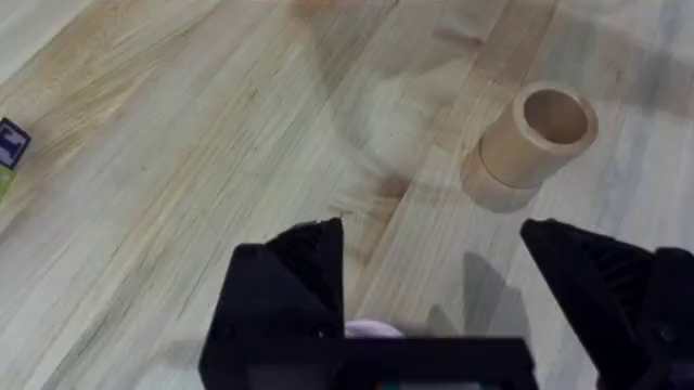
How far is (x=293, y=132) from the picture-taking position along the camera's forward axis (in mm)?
314

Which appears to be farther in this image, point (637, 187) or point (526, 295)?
point (637, 187)

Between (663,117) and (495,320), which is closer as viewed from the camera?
(495,320)

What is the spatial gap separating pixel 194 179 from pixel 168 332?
10.8cm

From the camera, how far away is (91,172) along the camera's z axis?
11.42 inches

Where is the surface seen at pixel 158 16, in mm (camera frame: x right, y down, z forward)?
(-163, -161, 349)

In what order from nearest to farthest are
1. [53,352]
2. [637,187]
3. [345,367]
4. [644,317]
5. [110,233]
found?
[345,367]
[644,317]
[53,352]
[110,233]
[637,187]

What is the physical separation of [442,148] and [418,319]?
135 mm

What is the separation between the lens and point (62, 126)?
303mm

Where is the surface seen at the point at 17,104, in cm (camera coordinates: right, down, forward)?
(-25.3, -7.3, 30.7)

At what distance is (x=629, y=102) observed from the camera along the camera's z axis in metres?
0.35

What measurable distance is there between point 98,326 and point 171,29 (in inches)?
9.72

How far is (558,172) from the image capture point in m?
0.32

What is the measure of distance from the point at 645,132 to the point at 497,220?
165 mm

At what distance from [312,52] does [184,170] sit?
0.490ft

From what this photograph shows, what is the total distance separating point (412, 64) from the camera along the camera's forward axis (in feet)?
1.14

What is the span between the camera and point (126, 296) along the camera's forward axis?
260 mm

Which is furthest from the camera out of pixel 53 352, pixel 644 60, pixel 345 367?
pixel 644 60

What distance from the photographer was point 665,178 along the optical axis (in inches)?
12.62

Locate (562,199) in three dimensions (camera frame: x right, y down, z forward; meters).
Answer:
(0.170, 0.001, 0.307)

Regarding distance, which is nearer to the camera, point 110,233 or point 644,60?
point 110,233

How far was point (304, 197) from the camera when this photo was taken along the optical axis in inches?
11.57
